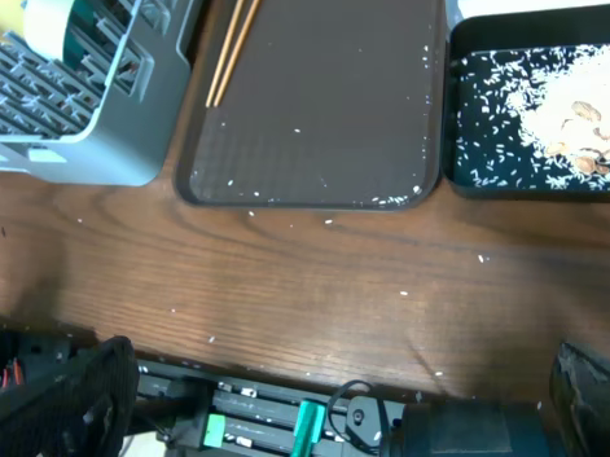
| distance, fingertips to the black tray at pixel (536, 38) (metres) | 0.432 |
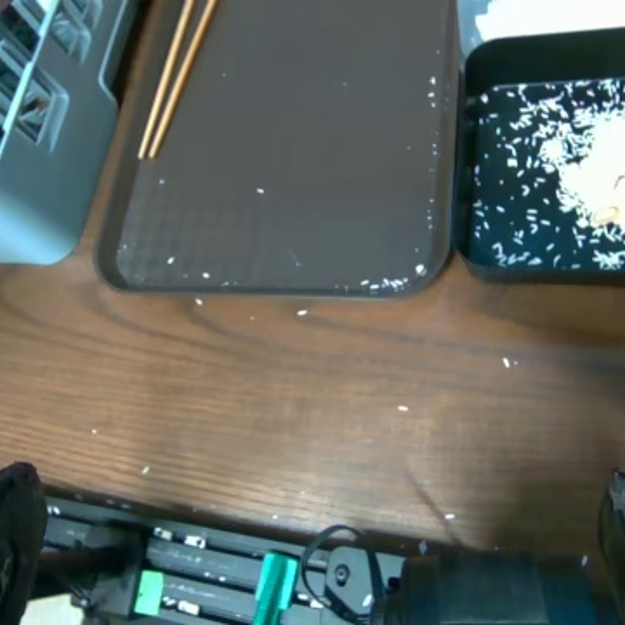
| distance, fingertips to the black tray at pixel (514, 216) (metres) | 0.350 |
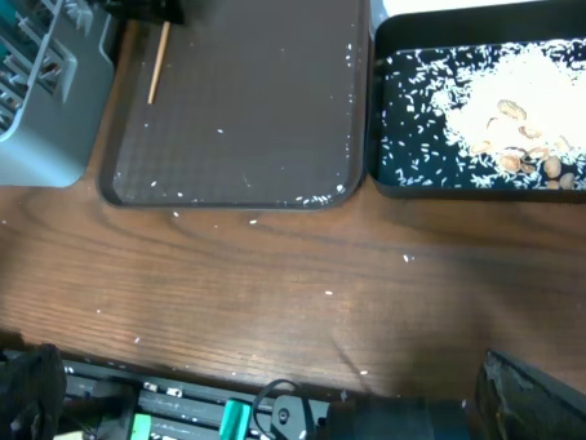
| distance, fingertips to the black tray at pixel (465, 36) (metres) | 0.433 |
